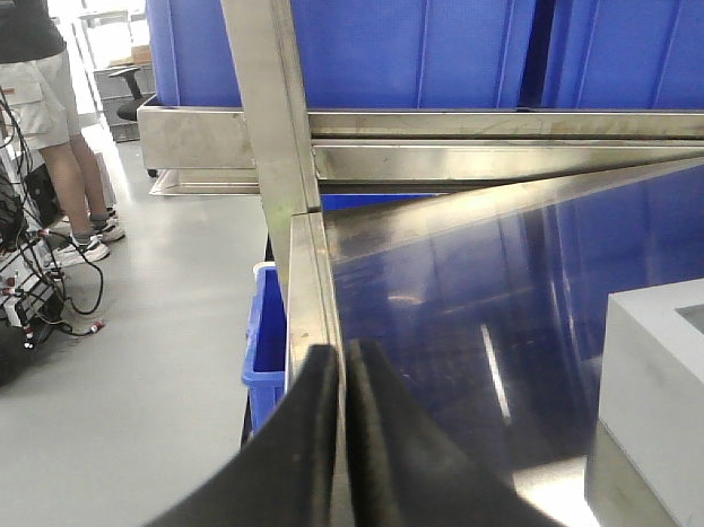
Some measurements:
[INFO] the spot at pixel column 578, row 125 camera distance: 25.9 in
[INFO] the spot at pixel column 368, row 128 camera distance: 25.1 in
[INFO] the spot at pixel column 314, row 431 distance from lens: 3.3 in
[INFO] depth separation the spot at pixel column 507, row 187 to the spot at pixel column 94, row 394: 38.7 in
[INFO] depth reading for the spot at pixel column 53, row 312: 77.3 in
